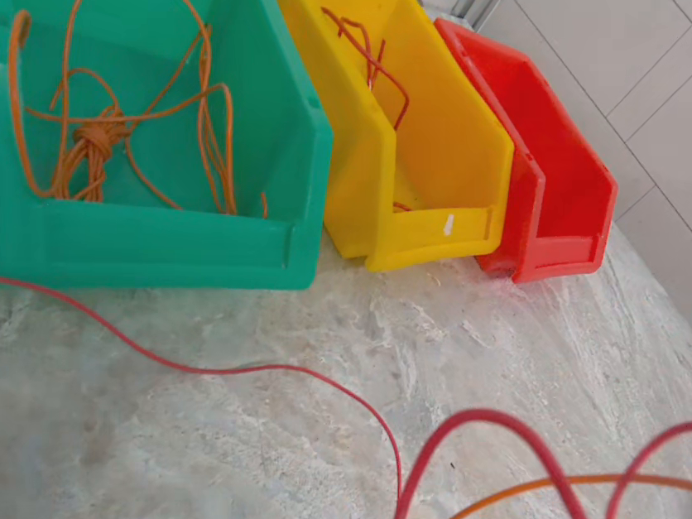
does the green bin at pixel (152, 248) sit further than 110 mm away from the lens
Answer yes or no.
yes
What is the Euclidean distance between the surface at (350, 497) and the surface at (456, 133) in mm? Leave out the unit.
229
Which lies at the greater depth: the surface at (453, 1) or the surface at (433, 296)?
surface at (453, 1)
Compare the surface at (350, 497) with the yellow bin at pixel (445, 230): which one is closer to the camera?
surface at (350, 497)
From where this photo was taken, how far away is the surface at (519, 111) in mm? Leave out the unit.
464
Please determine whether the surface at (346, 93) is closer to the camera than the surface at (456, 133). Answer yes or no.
yes
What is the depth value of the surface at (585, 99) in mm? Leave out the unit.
634
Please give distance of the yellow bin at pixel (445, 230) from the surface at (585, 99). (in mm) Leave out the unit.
411
